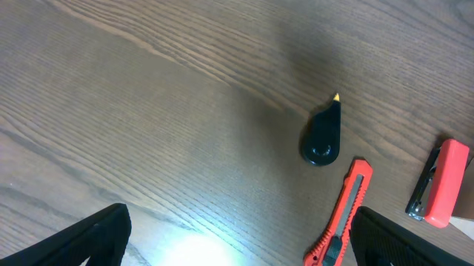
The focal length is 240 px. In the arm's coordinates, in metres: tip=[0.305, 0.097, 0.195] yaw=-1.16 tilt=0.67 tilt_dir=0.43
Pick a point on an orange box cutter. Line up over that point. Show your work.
Orange box cutter: at (326, 254)
Where the gripper would land: (239, 196)
Error right in the picture ≈ 0.100 m
Error up in the picture ≈ -0.063 m
Picture right, in the arm's axes = (cos(yaw), sin(yaw)) = (cos(-1.16), sin(-1.16)) = (0.399, -0.917)
Picture up, in the arm's axes = (-sin(yaw), cos(yaw)) = (0.917, 0.399)
Move = error right * picture right + error up * picture up = 0.100 * (0.399, -0.917) + (-0.063) * (0.917, 0.399) = (-0.018, -0.117) m
New position = tip + move = (0.305, 0.097) + (-0.018, -0.117) = (0.287, -0.020) m
Distance to move = sqrt((-0.018)^2 + (-0.117)^2) = 0.118 m
Already lined up (within 0.02 m)? 0.118 >= 0.02, so no
